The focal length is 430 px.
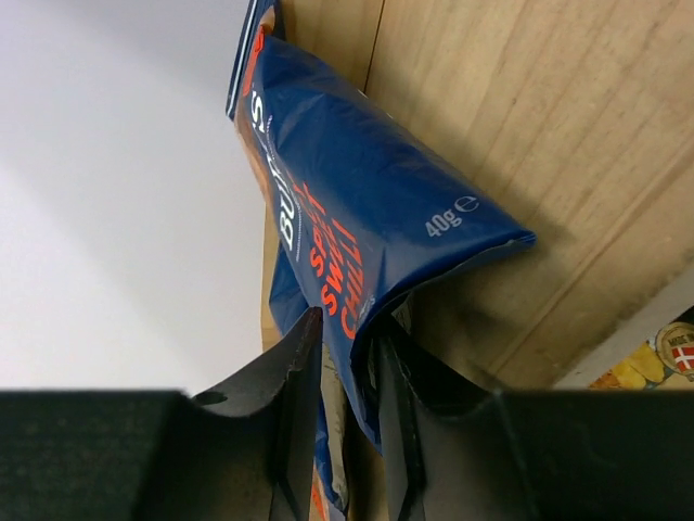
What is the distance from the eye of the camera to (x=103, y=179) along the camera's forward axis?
42.6 cm

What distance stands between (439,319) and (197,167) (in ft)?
1.179

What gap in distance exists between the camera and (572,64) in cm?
9.3

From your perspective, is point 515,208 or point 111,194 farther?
point 111,194

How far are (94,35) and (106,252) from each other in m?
0.206

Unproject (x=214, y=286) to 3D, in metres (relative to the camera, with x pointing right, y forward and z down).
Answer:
(-0.153, 0.473, 0.023)

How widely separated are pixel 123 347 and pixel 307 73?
42.0 cm

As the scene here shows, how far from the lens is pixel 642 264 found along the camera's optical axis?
7.9 centimetres

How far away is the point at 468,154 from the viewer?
136 millimetres

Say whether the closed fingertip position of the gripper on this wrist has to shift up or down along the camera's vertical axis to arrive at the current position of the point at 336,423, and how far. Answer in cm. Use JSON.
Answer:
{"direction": "down", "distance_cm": 5.7}

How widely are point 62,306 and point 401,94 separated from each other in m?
0.437

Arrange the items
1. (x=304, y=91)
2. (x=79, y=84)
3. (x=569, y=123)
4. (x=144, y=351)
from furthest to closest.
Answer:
(x=144, y=351) > (x=79, y=84) > (x=304, y=91) > (x=569, y=123)

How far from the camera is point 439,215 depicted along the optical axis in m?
0.102

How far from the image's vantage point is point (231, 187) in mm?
447

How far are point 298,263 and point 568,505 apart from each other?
150mm

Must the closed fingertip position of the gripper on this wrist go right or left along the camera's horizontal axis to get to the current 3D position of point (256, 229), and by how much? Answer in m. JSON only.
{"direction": "left", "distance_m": 0.102}

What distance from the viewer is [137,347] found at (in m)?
0.472

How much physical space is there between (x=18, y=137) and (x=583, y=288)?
1.629ft

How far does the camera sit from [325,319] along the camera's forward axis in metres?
0.145

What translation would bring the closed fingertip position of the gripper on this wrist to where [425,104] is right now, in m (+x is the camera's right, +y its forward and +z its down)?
(0.031, 0.016, -0.082)

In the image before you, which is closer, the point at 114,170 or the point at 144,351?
the point at 114,170

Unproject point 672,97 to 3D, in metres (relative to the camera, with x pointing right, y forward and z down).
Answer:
(0.056, 0.073, -0.029)

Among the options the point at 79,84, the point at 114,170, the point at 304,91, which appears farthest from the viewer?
the point at 114,170

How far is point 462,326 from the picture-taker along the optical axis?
0.143 metres

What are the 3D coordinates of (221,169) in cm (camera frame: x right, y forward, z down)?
(-13.5, 44.1, -9.9)

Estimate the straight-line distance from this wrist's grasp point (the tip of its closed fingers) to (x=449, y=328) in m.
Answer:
0.037
